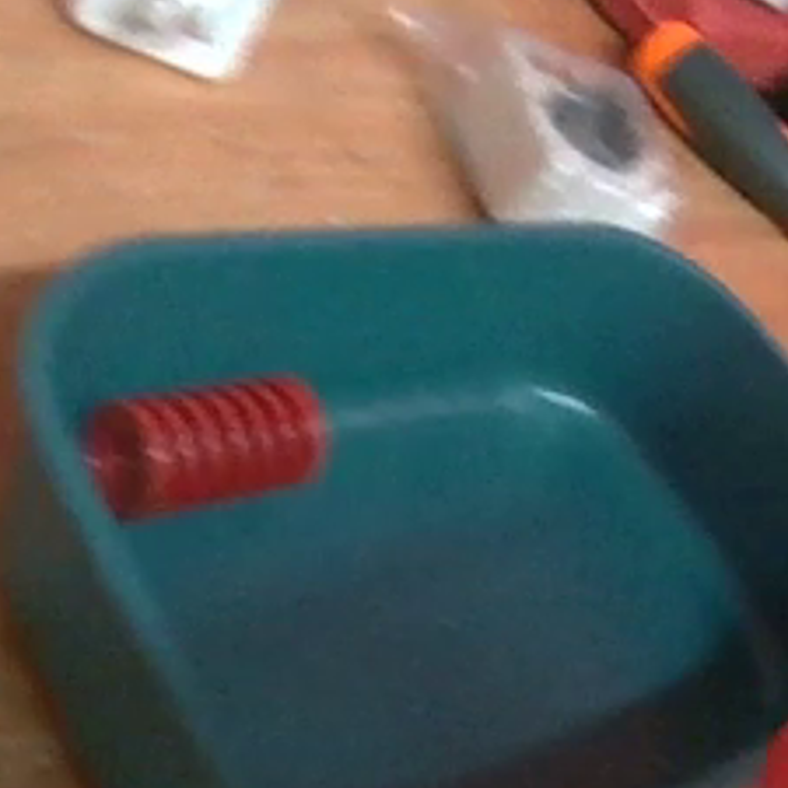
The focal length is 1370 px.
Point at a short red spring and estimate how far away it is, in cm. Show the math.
Pixel: (204, 439)
Endpoints: (196, 389), (217, 503)
Span in pixels = √((217 − 196)² + (503 − 389)²) = 116 px
Real span ≈ 2.8 cm
Distance = focal length × real span ÷ span in pixels = 1370 × 2.8 ÷ 116 = 33.1 cm
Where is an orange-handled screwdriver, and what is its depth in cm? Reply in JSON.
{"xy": [744, 145], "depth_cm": 62.7}
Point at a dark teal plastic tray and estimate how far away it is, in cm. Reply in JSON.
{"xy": [197, 779], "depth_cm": 23.6}
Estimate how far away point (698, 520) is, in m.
0.443
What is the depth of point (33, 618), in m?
0.281
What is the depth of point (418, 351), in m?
0.396
